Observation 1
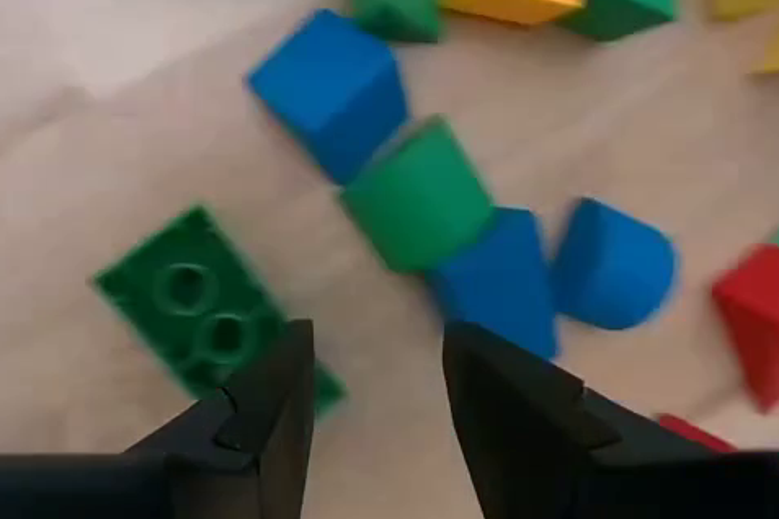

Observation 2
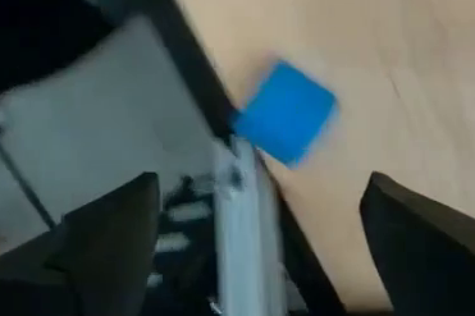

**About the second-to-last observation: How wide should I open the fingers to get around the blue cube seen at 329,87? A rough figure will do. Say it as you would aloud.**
Four centimetres

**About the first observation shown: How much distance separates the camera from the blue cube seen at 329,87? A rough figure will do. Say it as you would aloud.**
Thirteen centimetres

